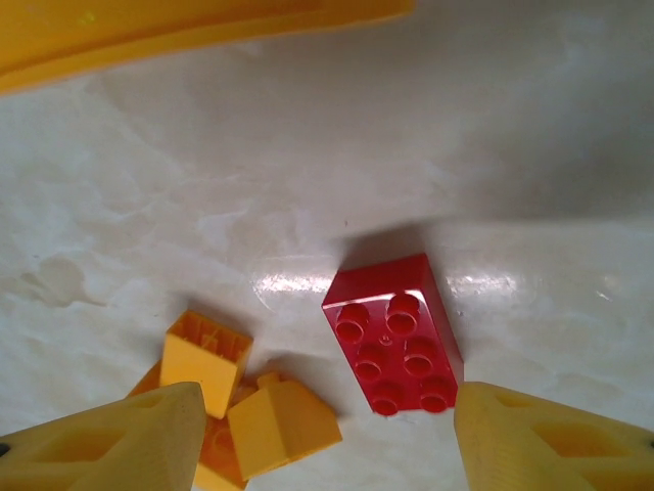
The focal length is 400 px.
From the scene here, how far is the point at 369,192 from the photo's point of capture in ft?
0.400

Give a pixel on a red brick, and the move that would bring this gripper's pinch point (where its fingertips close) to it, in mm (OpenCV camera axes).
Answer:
(392, 332), offset (18, -11, 23)

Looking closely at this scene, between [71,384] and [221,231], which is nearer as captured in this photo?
[221,231]

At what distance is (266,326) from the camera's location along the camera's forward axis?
161 millimetres

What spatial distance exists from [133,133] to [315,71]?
0.067 m

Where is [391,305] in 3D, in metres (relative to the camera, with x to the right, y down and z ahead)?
(0.018, 0.016, 0.114)

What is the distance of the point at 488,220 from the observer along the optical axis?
0.381ft

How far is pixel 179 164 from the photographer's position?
0.135 metres

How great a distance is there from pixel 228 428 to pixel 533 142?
16.5 centimetres

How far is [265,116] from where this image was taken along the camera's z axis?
4.69 inches

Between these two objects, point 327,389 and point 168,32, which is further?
point 327,389

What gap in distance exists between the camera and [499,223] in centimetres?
11.6

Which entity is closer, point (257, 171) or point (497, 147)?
point (497, 147)

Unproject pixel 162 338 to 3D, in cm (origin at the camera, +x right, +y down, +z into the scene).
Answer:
(-7.5, 4.0, 18.2)

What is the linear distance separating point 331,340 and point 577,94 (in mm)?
110

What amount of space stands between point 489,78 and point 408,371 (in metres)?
0.084

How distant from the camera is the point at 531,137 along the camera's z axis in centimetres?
10.3

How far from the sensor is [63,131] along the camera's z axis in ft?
0.464
